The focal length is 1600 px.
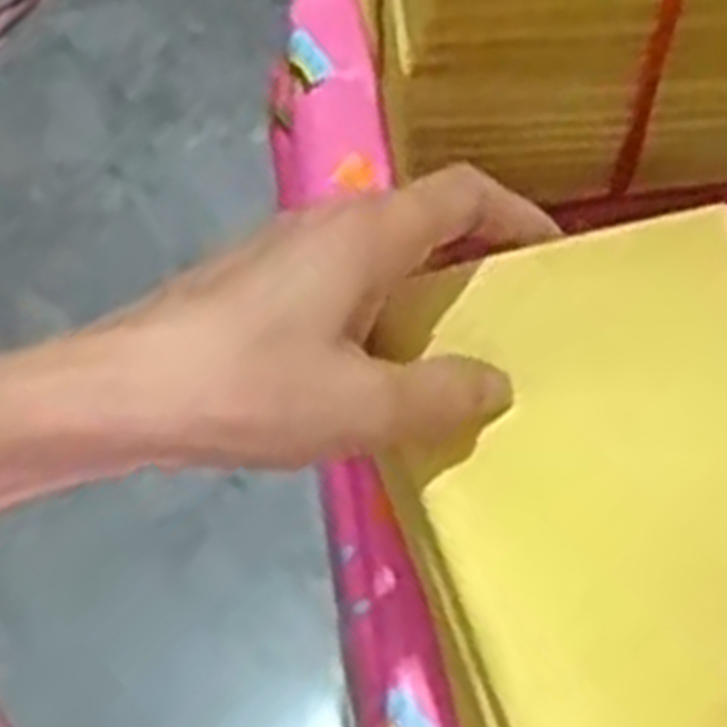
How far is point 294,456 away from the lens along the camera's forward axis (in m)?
0.40

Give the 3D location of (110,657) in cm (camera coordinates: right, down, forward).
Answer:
(-19.3, 22.4, 123.4)

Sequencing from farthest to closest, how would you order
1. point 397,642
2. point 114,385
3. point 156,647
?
point 156,647 > point 397,642 > point 114,385

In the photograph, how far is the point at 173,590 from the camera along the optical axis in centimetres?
125.2

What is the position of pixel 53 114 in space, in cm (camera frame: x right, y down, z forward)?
(-28.4, -22.9, 148.8)

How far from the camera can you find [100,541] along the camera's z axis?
1265 mm

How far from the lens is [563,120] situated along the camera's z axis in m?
0.51

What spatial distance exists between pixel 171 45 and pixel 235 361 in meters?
1.17

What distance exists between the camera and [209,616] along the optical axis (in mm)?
1240

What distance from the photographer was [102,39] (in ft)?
4.87

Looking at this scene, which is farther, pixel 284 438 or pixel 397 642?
pixel 397 642

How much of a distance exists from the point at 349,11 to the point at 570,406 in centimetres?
20.6

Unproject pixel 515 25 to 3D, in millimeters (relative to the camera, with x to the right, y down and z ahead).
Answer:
(43, -97, 454)

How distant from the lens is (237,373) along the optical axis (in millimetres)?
387

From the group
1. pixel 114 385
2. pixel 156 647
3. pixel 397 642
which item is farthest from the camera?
pixel 156 647

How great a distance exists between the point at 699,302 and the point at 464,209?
0.255 feet

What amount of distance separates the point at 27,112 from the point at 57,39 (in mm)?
72

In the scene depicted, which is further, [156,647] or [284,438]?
[156,647]

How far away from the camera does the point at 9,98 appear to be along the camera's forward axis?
1.47m

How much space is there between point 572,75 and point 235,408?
0.17 m

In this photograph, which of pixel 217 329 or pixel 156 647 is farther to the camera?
pixel 156 647

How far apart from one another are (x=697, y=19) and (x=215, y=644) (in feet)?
2.82

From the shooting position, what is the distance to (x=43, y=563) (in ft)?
4.14
